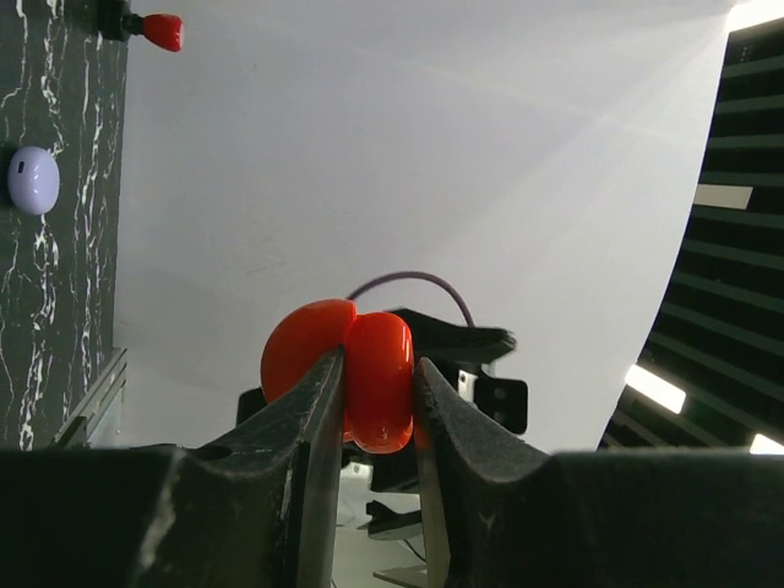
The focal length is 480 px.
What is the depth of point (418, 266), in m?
0.799
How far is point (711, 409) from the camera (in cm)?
200.7
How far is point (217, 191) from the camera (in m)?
0.702
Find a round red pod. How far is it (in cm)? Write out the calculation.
Location: (380, 349)
Endpoints: (379, 312), (379, 453)
Size in pixels = 453 - 312 = 141 px
Physical size ≈ 4.1 cm
Depth = focal length · physical size / size in pixels = 480 · 4.1 / 141 = 14.0 cm
